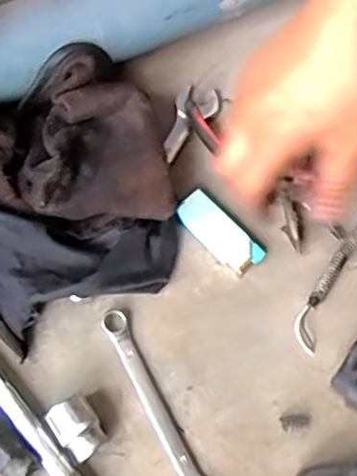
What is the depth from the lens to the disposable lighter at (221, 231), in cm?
49.1
